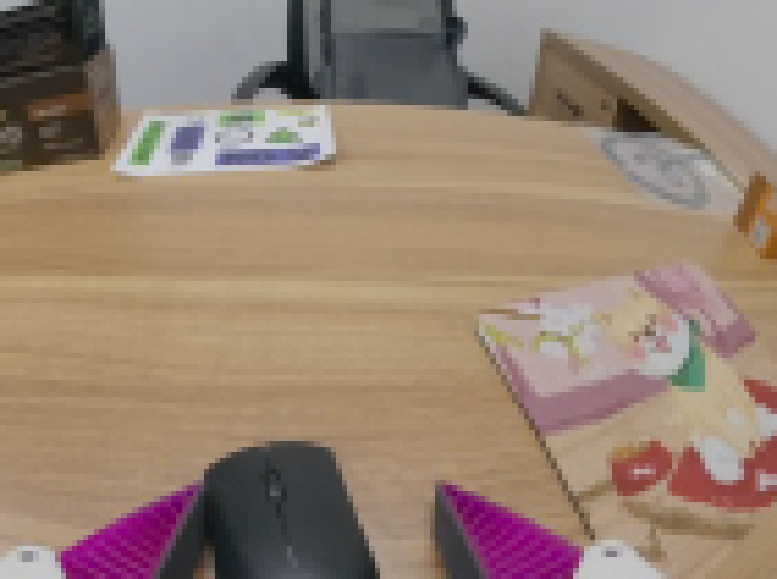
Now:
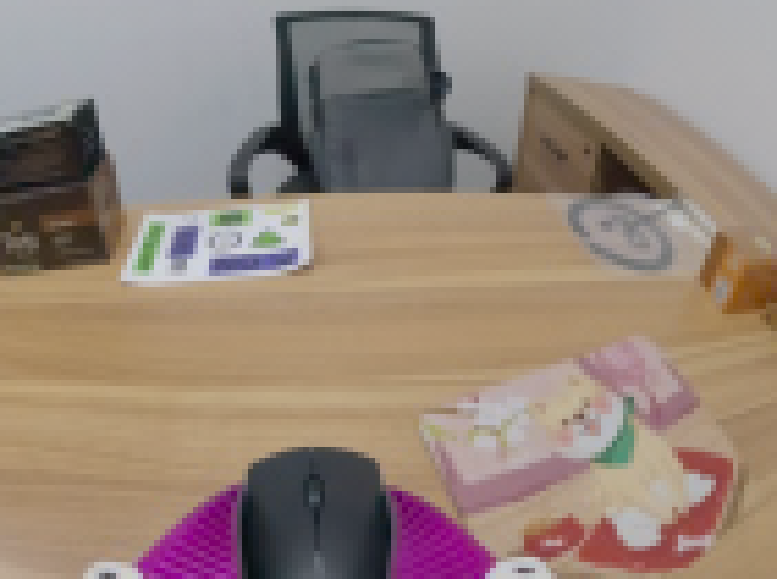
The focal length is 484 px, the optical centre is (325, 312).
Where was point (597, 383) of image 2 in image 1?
[659, 301]
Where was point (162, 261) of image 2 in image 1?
[161, 156]
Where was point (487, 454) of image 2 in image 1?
[558, 365]
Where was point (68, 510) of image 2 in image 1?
[24, 424]
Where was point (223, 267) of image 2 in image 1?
[232, 160]
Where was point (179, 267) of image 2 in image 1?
[181, 160]
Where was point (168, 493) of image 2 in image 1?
[155, 401]
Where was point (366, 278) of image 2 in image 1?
[397, 176]
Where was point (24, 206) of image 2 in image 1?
[12, 93]
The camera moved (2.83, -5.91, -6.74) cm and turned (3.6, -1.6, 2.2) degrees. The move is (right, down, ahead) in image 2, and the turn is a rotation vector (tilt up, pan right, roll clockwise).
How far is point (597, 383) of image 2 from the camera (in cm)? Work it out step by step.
Same point in image 1: (659, 301)
Lens distortion: too large to triangulate
Estimated depth ≈ 35.6 cm
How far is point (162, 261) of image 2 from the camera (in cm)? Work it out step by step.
Same point in image 1: (161, 156)
Lens distortion: too large to triangulate
Estimated depth ≈ 49.2 cm
